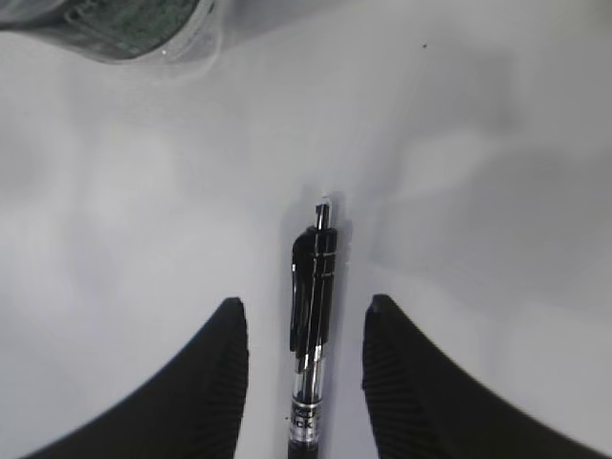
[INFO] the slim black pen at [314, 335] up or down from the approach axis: Down.
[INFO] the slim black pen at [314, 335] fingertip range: 2.2 inches.
